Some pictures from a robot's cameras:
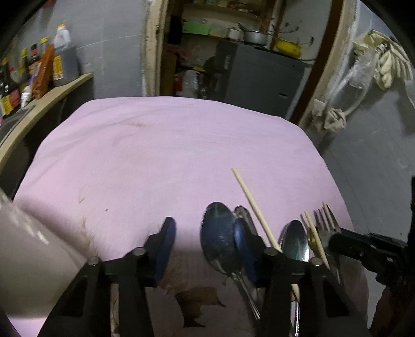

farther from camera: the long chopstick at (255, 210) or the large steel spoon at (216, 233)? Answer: The long chopstick
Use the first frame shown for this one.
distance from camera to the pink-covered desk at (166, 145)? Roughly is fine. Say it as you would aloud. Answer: Seventeen centimetres
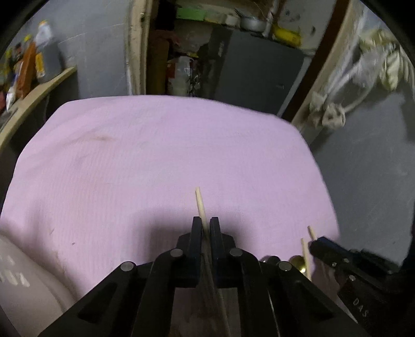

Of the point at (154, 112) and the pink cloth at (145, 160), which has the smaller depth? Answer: The pink cloth at (145, 160)
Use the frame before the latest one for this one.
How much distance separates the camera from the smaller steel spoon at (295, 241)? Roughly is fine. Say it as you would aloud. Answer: Twelve centimetres
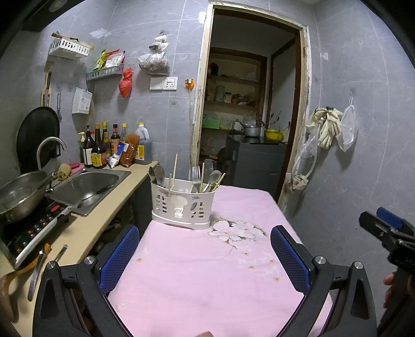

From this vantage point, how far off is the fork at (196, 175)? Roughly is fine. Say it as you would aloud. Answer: Forty-eight centimetres
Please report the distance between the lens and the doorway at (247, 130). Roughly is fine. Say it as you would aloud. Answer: One hundred sixty centimetres
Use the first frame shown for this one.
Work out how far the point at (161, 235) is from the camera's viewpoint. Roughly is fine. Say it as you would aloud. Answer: Nine centimetres
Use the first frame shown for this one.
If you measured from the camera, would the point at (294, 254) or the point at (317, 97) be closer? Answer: The point at (294, 254)
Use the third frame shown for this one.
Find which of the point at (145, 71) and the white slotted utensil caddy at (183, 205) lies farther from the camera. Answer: The point at (145, 71)
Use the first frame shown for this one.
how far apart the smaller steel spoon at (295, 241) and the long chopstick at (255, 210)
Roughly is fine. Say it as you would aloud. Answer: Five centimetres
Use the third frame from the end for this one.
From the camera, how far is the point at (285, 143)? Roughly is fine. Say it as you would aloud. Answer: Twenty-three centimetres
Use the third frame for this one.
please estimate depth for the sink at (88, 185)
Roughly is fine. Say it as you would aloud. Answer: Seventy-five centimetres
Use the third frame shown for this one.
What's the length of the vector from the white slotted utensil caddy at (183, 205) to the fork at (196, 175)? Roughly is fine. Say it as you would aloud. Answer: Ten centimetres
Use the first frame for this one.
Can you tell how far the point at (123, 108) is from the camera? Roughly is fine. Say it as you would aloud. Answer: Twenty centimetres
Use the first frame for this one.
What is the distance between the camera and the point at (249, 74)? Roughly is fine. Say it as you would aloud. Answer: Seventy-four centimetres
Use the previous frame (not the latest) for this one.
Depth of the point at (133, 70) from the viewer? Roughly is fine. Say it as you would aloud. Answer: Thirty-nine centimetres
